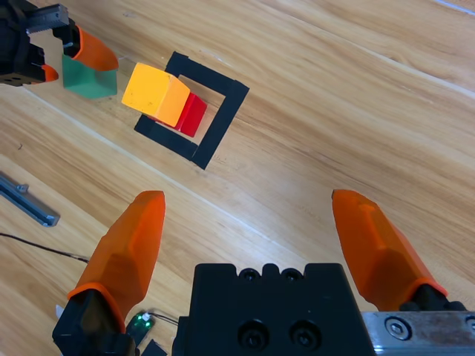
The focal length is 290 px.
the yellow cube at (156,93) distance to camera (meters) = 0.25
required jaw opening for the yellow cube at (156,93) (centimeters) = 5
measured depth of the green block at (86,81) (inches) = 12
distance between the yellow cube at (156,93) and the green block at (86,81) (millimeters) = 115
